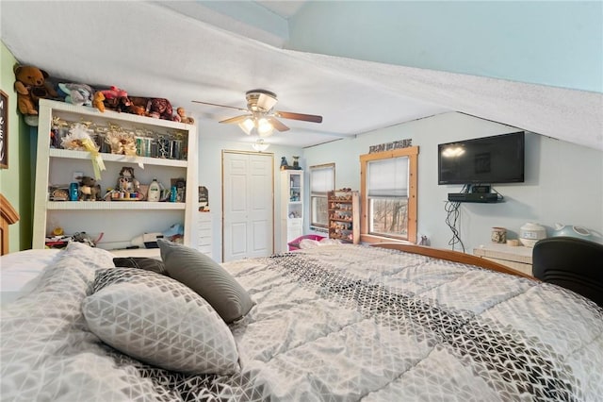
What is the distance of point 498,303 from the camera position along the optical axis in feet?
3.89

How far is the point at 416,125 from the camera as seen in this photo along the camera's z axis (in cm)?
352

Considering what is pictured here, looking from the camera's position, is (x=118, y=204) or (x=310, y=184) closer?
(x=118, y=204)

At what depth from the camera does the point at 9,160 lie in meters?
1.83

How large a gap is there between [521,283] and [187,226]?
2.76 meters

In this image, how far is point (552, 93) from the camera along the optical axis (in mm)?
842

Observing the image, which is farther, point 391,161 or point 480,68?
point 391,161

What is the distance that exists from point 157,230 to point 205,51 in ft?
6.23

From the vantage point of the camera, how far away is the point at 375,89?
244cm

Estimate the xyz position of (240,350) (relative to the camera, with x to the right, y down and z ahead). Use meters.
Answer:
(-0.20, 0.50, 0.87)

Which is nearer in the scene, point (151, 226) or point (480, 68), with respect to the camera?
point (480, 68)

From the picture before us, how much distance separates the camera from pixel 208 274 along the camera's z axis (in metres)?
1.07

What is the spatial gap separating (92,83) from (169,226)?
58.8 inches

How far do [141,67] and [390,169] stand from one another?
3280mm

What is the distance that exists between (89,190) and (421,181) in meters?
3.73

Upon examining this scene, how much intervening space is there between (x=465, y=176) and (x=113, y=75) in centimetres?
361

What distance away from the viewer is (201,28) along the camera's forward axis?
1.55 meters

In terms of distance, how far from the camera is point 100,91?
2355 mm

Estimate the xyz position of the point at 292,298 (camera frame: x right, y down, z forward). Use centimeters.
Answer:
(-4, 48, 128)

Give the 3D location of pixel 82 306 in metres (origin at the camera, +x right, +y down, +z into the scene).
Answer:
(-0.54, 0.26, 0.65)

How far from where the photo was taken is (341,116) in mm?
3344

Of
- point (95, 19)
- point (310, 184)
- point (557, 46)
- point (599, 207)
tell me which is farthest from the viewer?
point (310, 184)

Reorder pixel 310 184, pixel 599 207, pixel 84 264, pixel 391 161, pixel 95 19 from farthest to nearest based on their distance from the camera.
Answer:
pixel 310 184
pixel 391 161
pixel 599 207
pixel 95 19
pixel 84 264
